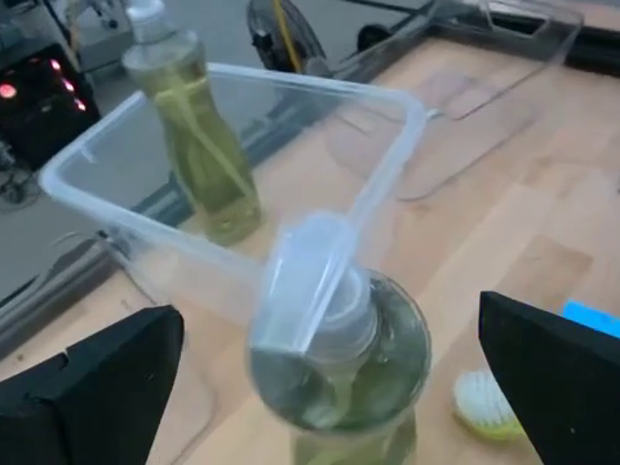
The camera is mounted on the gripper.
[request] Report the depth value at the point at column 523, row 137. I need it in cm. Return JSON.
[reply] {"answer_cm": 48.7}
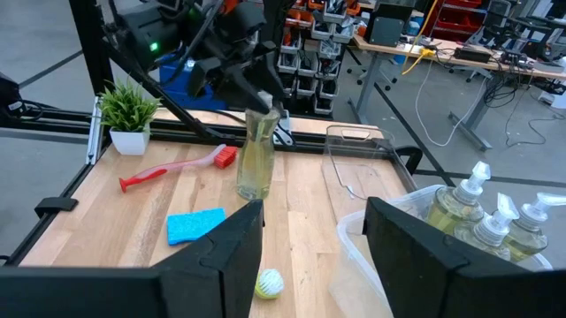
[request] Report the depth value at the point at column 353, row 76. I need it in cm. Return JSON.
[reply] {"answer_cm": 377.3}
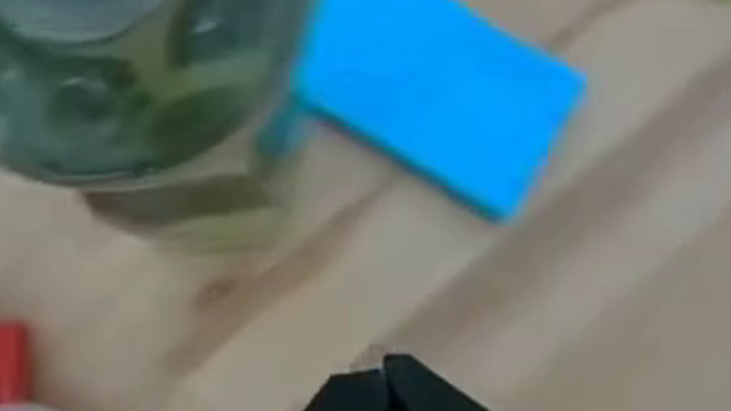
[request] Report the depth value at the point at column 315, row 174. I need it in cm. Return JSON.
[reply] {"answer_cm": 30.5}
